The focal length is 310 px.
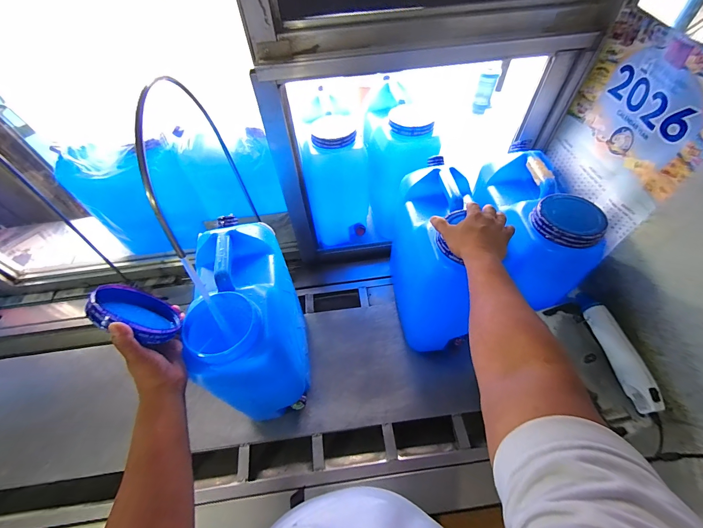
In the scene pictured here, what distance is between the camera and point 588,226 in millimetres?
553

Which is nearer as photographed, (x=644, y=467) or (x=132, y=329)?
(x=644, y=467)

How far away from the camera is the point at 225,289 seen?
536 millimetres

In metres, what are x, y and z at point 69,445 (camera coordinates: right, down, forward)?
(-0.677, 0.434, 0.747)

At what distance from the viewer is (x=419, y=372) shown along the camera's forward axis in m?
0.816

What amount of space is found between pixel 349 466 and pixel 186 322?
0.513 m

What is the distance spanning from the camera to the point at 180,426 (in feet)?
1.351

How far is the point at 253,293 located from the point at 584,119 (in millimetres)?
768

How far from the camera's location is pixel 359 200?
965 millimetres

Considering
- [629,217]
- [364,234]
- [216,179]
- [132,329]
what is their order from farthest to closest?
[364,234], [216,179], [629,217], [132,329]

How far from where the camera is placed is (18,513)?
689 millimetres

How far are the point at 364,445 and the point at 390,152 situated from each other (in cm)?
76.1

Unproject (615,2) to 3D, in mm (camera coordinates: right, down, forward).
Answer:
(474, -471, 560)

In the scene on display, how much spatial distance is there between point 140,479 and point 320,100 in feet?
2.973

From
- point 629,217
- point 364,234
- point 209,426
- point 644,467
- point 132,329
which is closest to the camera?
point 644,467

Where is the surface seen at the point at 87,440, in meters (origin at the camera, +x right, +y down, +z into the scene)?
(-0.637, 0.425, 0.750)

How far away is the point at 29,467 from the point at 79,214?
2.929 feet

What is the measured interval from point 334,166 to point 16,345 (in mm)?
1082

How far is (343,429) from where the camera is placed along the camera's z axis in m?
0.751

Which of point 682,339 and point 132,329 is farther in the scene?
point 682,339

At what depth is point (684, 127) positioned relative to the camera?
48.6cm

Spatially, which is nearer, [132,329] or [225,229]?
[132,329]

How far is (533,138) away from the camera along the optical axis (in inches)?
30.15
